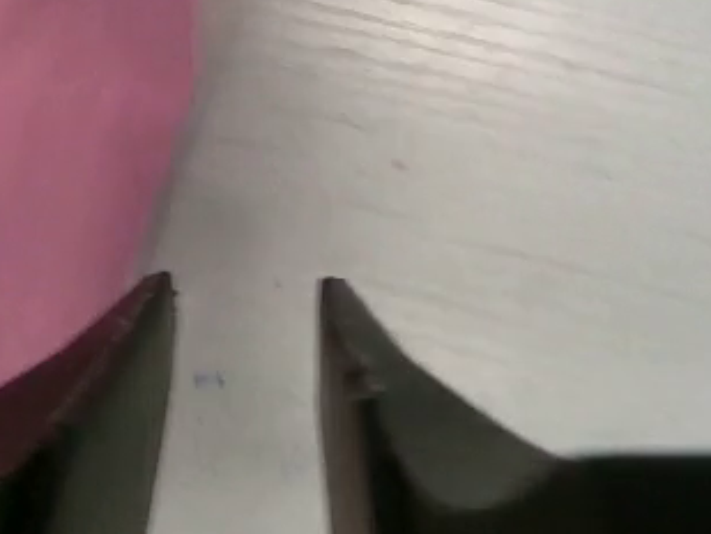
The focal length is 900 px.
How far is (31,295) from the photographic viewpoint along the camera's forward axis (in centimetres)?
19.5

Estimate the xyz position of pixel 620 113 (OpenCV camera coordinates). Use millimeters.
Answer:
(58, -34, 203)

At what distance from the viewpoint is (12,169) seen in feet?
0.61

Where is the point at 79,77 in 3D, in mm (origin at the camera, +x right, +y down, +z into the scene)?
(-58, -40, 183)

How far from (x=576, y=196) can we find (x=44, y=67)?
0.12 meters

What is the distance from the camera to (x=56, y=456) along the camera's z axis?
0.266 ft

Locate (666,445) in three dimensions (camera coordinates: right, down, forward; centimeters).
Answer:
(7.5, 4.3, 22.8)

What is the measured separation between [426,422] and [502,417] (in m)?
0.13

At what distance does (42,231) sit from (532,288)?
0.11m

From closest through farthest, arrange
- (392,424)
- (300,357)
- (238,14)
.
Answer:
(392,424) < (238,14) < (300,357)

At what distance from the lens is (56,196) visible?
19.0cm

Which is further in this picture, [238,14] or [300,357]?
[300,357]

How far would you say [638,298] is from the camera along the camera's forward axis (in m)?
0.22

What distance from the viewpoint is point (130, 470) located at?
12.2cm

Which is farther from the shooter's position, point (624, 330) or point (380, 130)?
point (624, 330)

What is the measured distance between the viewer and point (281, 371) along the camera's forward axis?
0.685ft

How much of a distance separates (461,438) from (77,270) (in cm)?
13.0

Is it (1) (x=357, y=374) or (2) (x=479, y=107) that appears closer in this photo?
(1) (x=357, y=374)

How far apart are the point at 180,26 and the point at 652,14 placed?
0.334ft

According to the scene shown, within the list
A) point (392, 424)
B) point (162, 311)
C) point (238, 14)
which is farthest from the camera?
point (238, 14)

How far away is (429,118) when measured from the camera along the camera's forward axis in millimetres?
197

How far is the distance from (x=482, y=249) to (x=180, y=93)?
0.08m

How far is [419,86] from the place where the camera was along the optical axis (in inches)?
7.67
